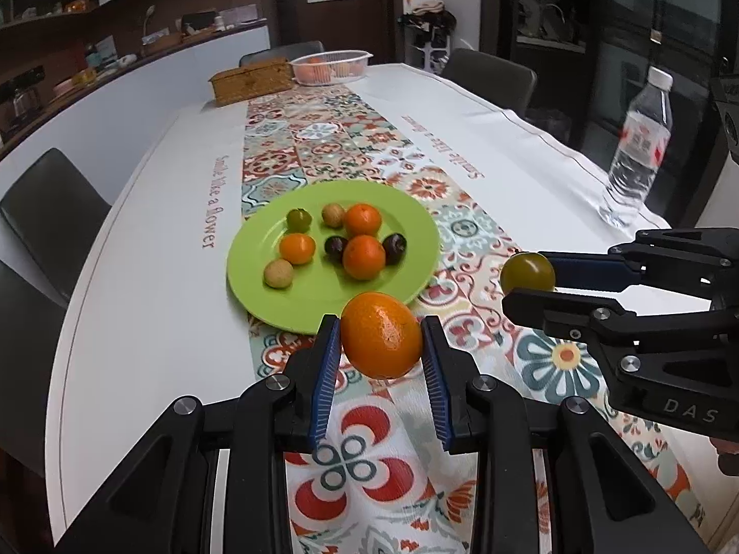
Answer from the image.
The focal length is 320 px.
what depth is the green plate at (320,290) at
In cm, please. Somewhere near 28.7cm.
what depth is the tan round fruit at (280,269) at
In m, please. 0.279m from the camera.
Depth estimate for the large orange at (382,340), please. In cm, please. Its depth is about 10.6cm.
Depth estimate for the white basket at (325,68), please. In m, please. Approximately 0.849m.
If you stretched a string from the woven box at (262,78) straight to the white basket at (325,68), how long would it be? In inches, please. About 7.7in apart.
